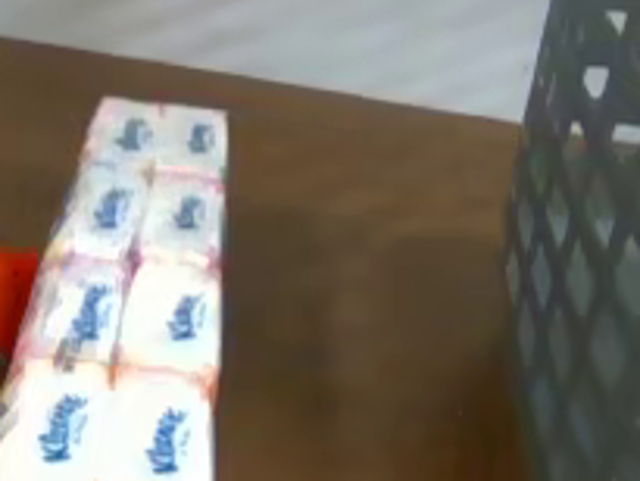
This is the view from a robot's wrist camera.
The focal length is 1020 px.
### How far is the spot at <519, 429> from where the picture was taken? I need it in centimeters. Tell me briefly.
Roughly 39.5 centimeters.

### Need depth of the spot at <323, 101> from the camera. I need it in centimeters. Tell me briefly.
Roughly 61.9 centimeters from the viewpoint.

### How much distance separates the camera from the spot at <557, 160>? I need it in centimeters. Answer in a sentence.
It's roughly 34.8 centimeters from the lens.

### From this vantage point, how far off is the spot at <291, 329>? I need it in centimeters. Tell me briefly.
42.1 centimeters or so.

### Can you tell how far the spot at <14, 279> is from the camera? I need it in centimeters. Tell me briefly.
Estimated at 35.4 centimeters.

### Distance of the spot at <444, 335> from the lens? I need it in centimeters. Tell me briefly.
About 43.9 centimeters.

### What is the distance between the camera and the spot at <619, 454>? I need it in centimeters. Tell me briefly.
28.2 centimeters from the camera.

